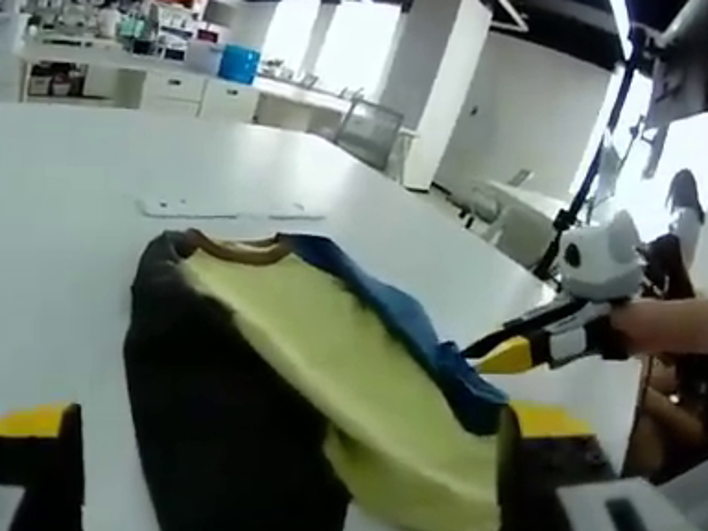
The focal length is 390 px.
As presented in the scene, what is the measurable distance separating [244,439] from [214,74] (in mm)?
2782

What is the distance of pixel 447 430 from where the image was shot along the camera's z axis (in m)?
0.303

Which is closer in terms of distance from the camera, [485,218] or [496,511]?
[496,511]

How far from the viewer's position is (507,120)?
4.585 metres

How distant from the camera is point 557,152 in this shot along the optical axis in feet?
13.959

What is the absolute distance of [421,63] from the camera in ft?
13.197

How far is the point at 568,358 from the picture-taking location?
267mm

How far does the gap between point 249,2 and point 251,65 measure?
5.040 meters

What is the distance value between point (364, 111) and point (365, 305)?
2890 millimetres

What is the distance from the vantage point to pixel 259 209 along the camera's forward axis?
554mm

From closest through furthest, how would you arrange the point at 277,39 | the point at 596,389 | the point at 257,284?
the point at 257,284 → the point at 596,389 → the point at 277,39

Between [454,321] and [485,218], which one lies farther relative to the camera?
[485,218]

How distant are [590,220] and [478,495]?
2.691 ft

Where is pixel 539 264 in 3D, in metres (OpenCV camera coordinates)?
(0.538, 0.003, 1.030)

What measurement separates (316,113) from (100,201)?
2.976 m

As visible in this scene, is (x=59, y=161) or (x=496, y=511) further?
(x=59, y=161)

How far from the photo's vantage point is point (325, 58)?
5.518 metres

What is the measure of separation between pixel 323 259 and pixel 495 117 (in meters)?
5.021

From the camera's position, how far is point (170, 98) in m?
1.992

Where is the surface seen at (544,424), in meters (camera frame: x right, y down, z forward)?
(0.055, 0.044, 0.092)

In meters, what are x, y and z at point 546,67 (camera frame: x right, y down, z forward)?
(2.644, -2.491, 4.152)

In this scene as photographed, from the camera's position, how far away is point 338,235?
58.8 cm

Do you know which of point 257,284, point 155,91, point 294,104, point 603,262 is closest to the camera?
point 603,262
